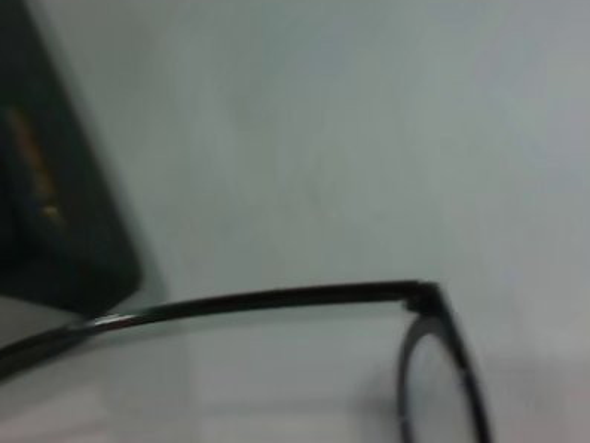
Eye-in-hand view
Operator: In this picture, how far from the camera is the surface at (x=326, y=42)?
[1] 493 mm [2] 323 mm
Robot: 2
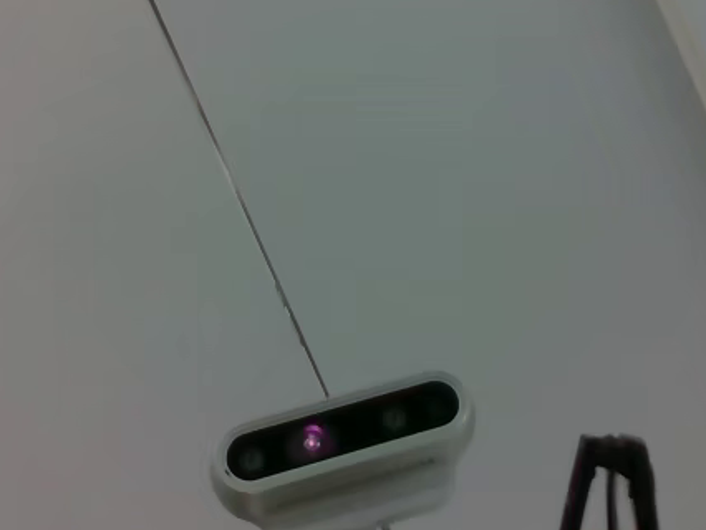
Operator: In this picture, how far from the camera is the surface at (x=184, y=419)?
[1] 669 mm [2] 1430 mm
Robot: 1
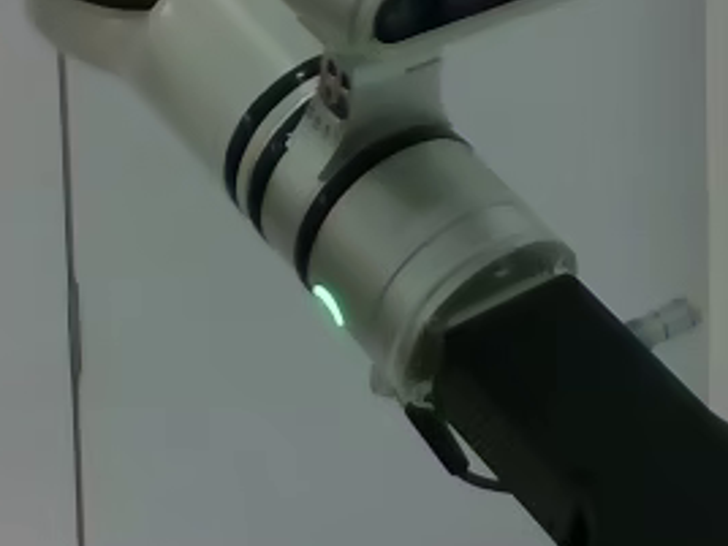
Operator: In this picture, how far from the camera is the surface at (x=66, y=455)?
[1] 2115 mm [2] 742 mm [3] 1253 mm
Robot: 2
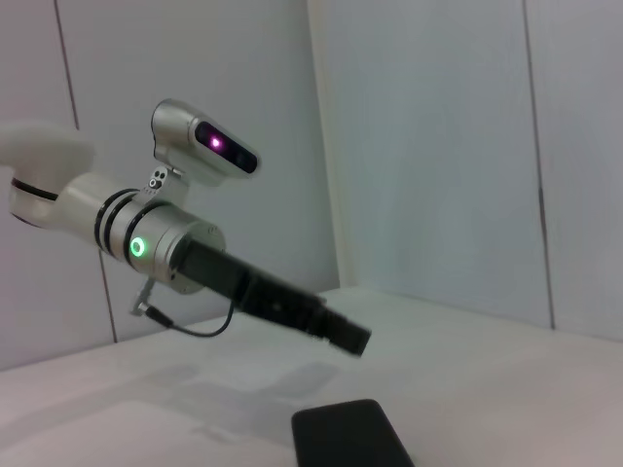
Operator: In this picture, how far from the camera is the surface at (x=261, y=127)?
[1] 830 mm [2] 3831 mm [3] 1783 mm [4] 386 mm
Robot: 1
